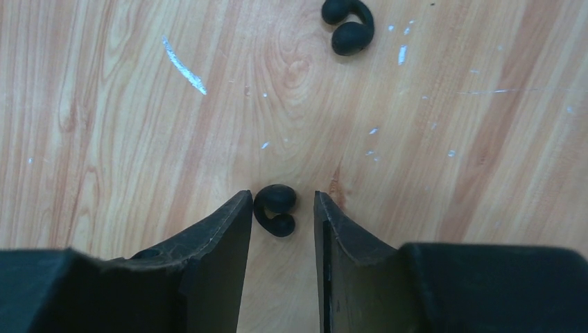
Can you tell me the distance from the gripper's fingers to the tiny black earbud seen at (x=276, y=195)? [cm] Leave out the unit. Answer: 0.3
